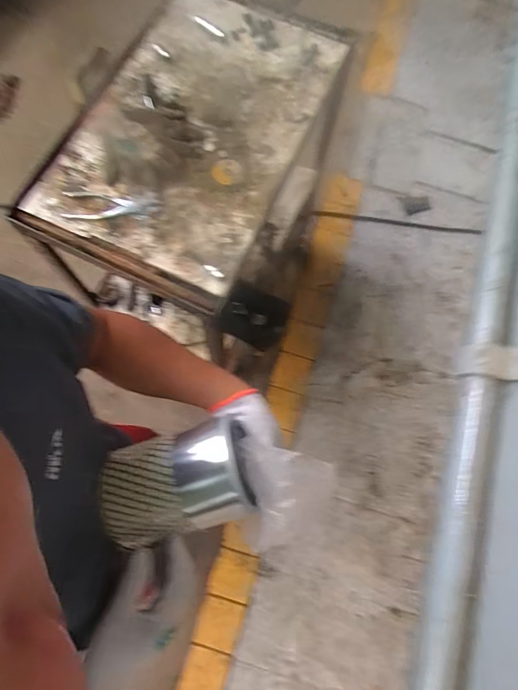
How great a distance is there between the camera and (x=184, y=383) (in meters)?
0.55

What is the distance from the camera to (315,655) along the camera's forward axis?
1.35m

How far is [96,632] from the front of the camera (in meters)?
0.41

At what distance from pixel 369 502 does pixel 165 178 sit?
1.30 metres

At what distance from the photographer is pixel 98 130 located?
2.859ft

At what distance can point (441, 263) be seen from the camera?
173.2 cm

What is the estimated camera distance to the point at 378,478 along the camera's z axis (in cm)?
151.6

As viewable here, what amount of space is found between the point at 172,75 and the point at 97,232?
1.446 feet

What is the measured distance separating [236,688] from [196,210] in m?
1.48

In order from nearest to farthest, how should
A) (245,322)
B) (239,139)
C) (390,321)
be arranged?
(239,139) → (245,322) → (390,321)

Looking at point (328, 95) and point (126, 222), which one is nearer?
point (126, 222)

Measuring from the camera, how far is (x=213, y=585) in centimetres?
138.8

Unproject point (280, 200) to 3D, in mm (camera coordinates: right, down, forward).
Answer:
(70, -484, 1335)

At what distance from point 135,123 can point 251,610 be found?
1490 mm

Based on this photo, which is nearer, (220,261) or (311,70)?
(220,261)

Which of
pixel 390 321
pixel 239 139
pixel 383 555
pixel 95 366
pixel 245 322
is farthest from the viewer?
pixel 390 321

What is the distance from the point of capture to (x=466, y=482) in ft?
0.92

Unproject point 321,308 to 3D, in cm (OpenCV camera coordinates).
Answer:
(27.0, -15.7, 173.6)

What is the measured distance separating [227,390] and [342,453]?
3.626 feet

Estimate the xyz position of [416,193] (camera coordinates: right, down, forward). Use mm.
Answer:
(716, -690, 1819)

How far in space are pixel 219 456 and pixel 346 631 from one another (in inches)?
50.65

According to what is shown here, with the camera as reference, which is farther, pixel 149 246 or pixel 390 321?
pixel 390 321

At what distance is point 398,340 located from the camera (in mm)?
1663
